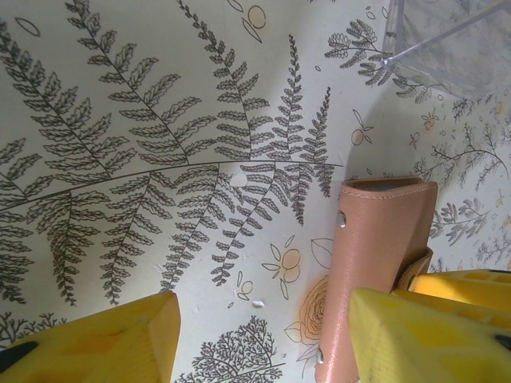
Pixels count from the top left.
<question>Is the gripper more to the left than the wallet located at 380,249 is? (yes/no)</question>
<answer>yes</answer>
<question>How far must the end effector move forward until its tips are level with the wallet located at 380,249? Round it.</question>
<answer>That'd be 0.05 meters.</answer>
